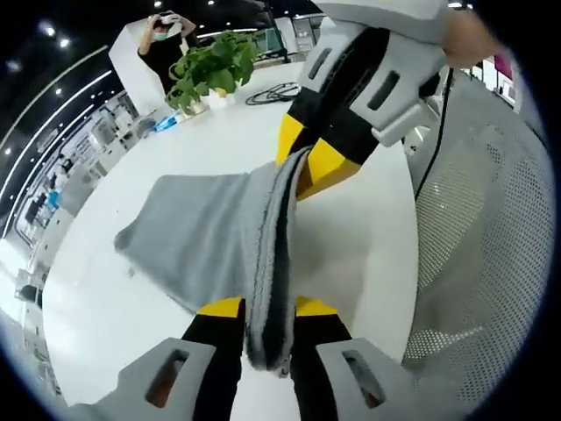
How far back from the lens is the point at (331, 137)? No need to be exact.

About 9 cm.

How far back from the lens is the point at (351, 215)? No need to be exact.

About 20 cm.

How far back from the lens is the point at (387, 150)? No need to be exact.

About 25 cm.

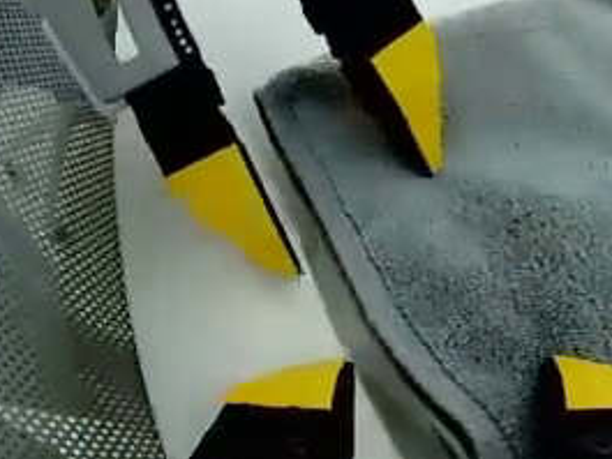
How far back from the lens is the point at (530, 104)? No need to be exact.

About 15 cm.

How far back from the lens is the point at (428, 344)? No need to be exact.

About 12 cm.

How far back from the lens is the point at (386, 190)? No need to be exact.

About 15 cm.

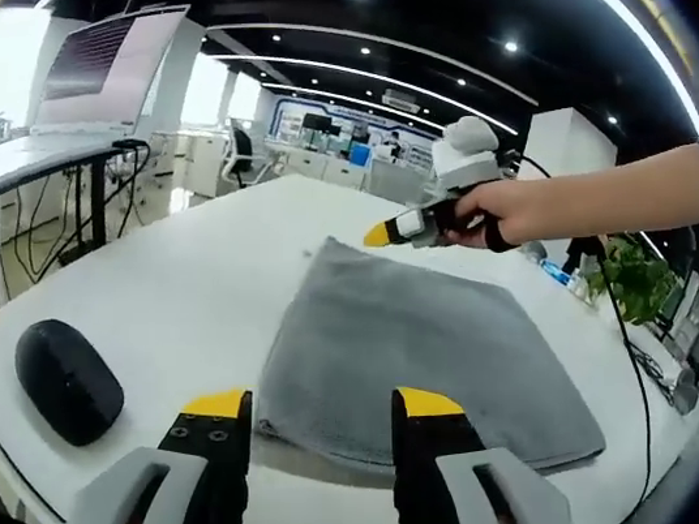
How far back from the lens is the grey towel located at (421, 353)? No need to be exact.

About 25 cm.

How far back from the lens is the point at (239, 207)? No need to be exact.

About 50 cm.

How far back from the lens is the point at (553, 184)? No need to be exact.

About 18 cm.

